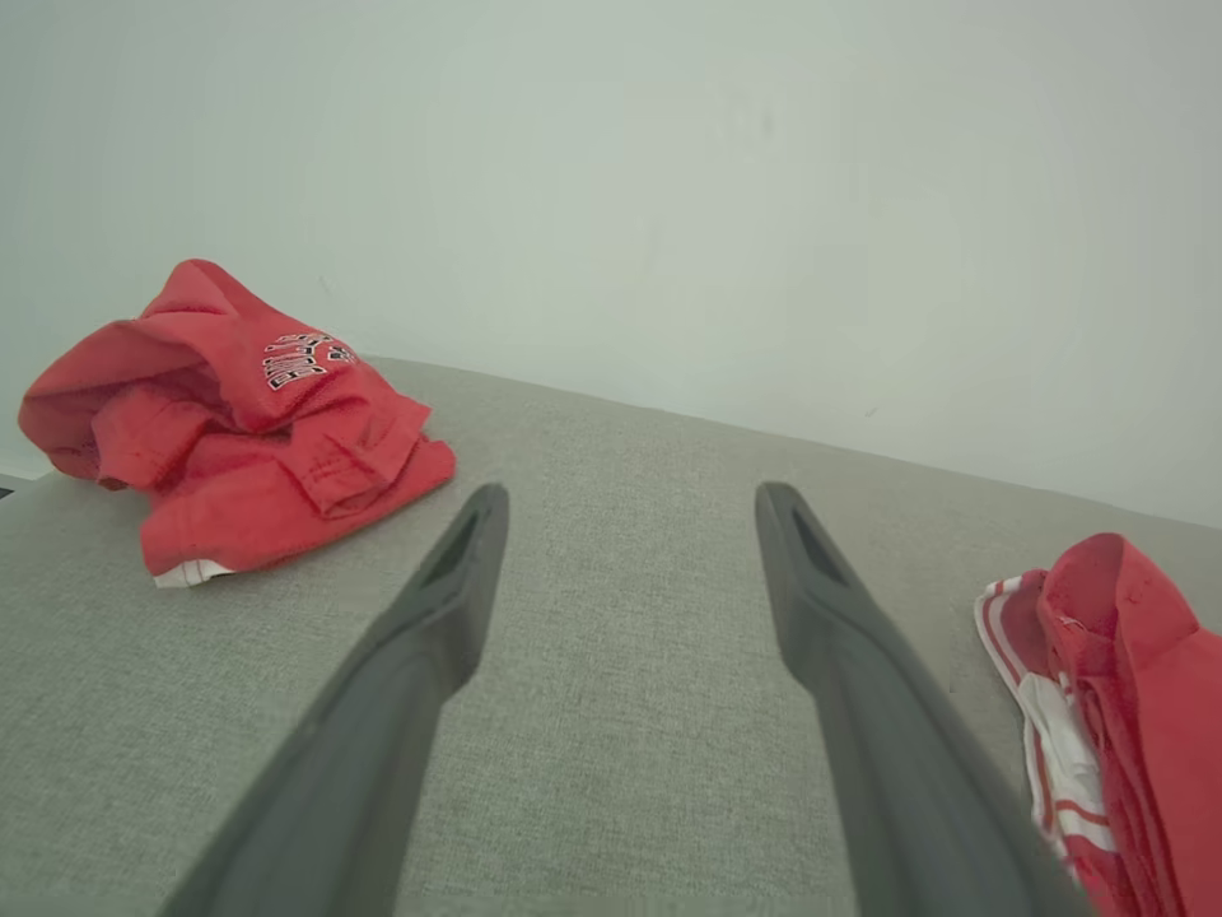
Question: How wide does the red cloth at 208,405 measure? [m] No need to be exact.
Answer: ~0.13 m

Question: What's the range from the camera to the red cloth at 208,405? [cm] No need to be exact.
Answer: ~29 cm

